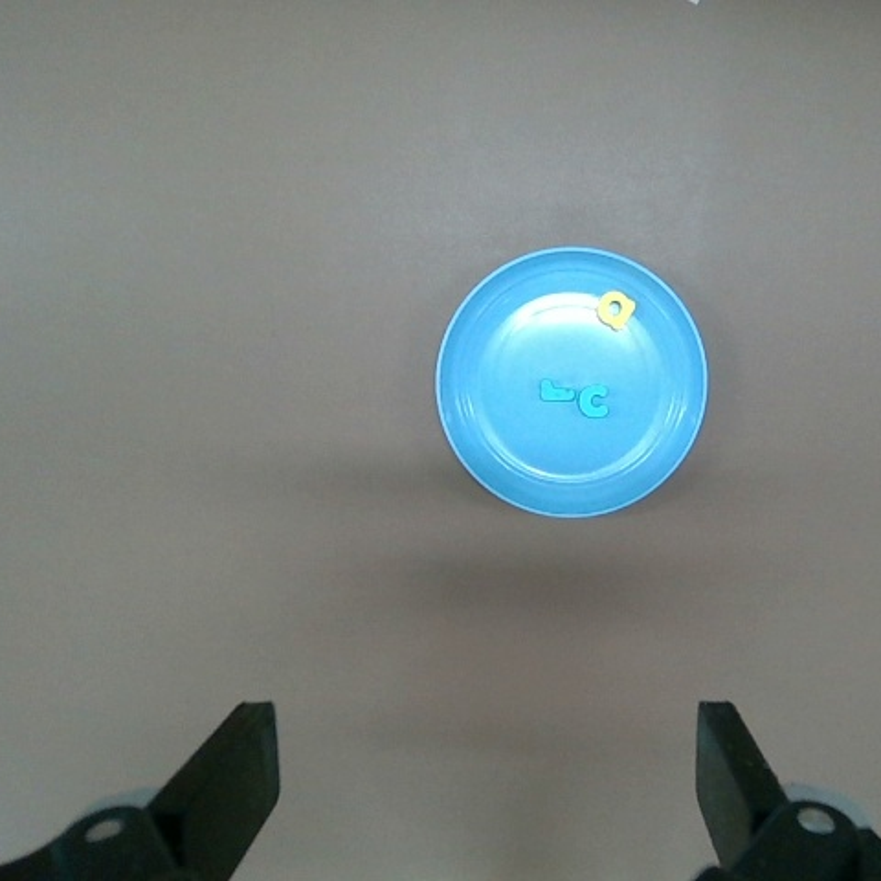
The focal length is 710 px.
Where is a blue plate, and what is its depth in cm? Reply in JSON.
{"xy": [571, 384], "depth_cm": 53.7}
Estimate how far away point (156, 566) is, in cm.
56.9
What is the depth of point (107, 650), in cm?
58.1
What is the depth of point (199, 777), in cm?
11.8
